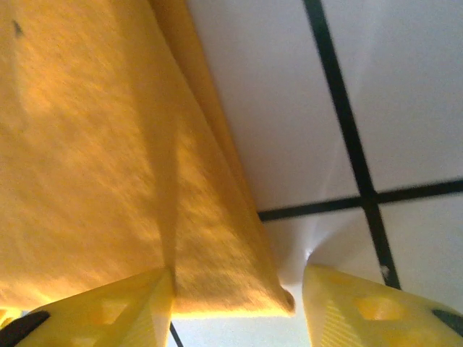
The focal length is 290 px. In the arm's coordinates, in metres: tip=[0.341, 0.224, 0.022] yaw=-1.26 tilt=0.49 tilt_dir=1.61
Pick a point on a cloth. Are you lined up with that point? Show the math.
Cloth: pixel (123, 182)
Where the gripper would land: (239, 279)
Offset right in the image: about -0.043 m
Offset up in the image: about 0.030 m
Image right, in the arm's axes = (cos(yaw), sin(yaw)) = (cos(-1.26), sin(-1.26)) = (0.306, -0.952)
Image up, in the arm's axes = (-sin(yaw), cos(yaw)) = (0.952, 0.306)
Move = offset right * image right + offset up * image up = -0.043 * (0.306, -0.952) + 0.030 * (0.952, 0.306) = (0.015, 0.050) m
New position = tip + move = (0.341, 0.224) + (0.015, 0.050) = (0.356, 0.274) m
Length of the move = sqrt(0.015^2 + 0.050^2) = 0.052 m
Lined up (within 0.02 m)? 0.052 >= 0.02, so no
